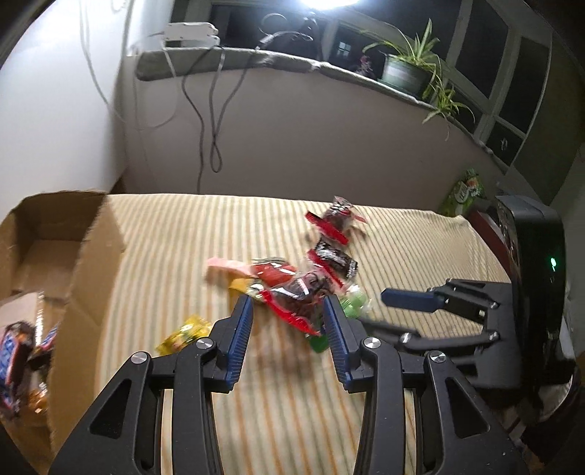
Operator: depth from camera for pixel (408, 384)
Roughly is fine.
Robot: 6 cm.
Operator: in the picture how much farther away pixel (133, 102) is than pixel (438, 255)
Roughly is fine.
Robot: 8 cm.
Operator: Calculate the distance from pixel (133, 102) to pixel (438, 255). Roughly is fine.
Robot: 71 cm.
